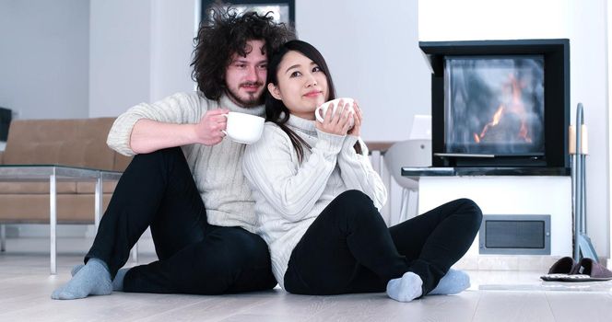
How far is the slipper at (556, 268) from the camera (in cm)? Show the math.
Edges: (570, 256), (546, 281)
Actual span across the view ~ 11.9 cm
Span in pixels = sqrt((570 - 546)**2 + (281 - 256)**2) = 35 px
Focal length ~ 920 px
Distance = focal length * actual span / span in pixels = 920 * 11.9 / 35 = 312.8 cm
